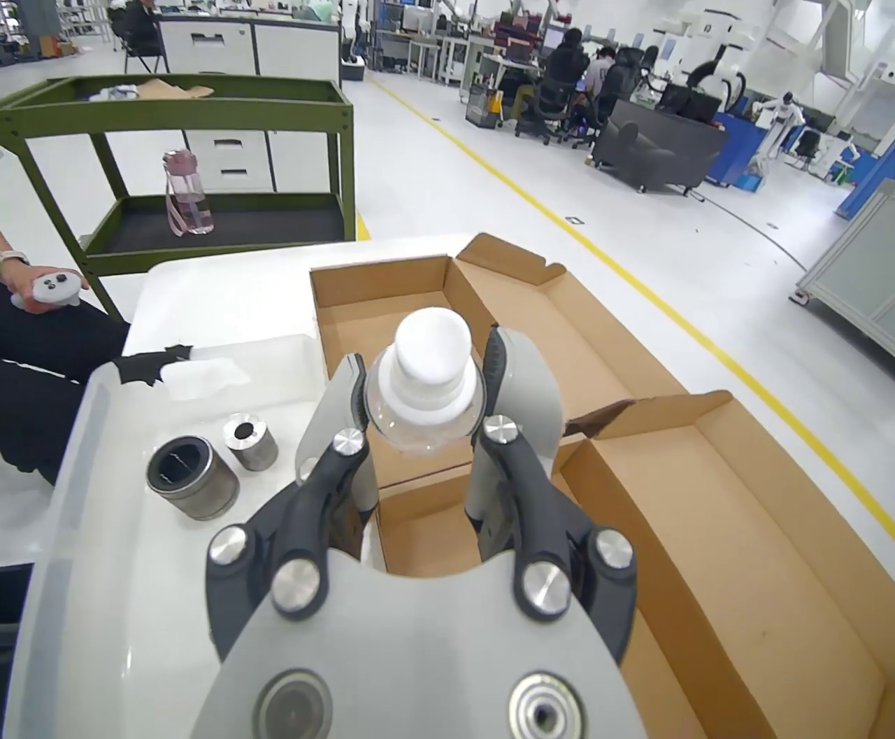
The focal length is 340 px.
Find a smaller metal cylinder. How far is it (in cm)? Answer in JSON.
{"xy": [249, 441], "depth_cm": 30.4}
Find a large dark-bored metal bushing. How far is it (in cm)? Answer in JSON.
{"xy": [194, 474], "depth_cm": 26.0}
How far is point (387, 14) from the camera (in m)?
4.482
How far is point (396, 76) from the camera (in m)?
5.014
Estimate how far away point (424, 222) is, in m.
1.990
